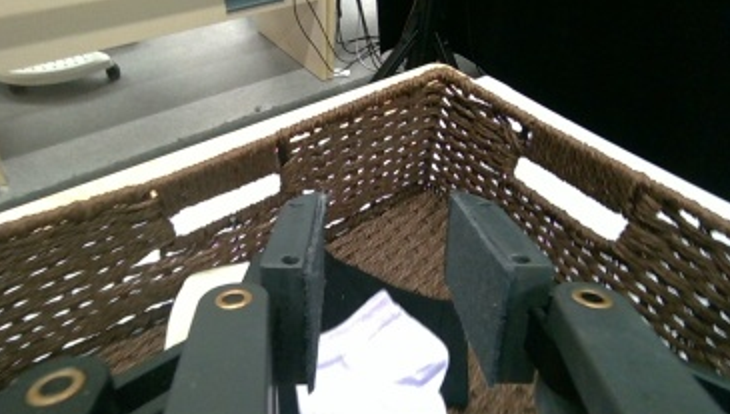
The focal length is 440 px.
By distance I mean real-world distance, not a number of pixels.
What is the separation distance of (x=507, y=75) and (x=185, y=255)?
1.419 m

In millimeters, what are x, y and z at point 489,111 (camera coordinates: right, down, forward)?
(89, -70, 319)

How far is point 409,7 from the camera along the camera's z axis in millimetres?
1508

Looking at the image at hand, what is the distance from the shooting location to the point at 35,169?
4.398 feet

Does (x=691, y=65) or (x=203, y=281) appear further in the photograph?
(x=691, y=65)

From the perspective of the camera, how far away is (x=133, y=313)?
285 mm

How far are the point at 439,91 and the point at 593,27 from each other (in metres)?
1.096

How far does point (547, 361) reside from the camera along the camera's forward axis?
7.1 centimetres

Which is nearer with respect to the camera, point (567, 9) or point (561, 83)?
point (567, 9)

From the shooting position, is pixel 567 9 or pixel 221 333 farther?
pixel 567 9

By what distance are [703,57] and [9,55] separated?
1.732m

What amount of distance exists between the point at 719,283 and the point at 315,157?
0.247 metres

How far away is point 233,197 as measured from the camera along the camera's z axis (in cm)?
28.6

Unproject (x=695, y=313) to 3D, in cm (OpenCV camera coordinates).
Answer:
(18.8, 6.0, 25.6)

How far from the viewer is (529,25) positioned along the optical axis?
1.343 m

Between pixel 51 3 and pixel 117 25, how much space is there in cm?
16.3

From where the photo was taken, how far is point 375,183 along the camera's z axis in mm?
365

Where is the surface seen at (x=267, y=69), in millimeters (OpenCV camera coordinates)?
(-425, -595, 1849)

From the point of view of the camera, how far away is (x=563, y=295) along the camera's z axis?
0.234 feet

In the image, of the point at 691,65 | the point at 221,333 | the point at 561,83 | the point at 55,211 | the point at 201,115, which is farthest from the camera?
the point at 201,115

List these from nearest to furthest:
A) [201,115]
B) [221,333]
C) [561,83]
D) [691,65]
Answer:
[221,333]
[691,65]
[561,83]
[201,115]

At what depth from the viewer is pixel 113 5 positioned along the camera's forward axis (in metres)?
1.172

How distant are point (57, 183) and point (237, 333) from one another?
1.565 metres
